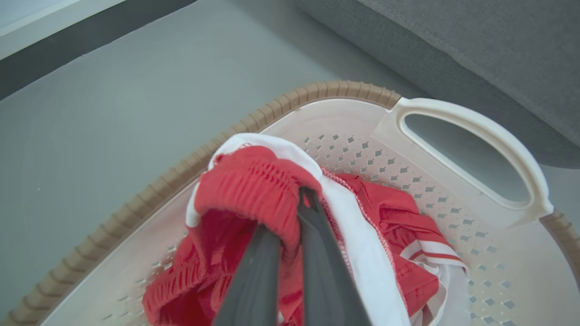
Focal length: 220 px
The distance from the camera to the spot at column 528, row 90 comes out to 206 millimeters.
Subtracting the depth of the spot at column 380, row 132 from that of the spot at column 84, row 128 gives 82 millimeters.
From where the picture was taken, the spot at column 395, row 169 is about 191 millimeters away.
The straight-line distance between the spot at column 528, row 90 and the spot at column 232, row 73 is 350 millimeters.
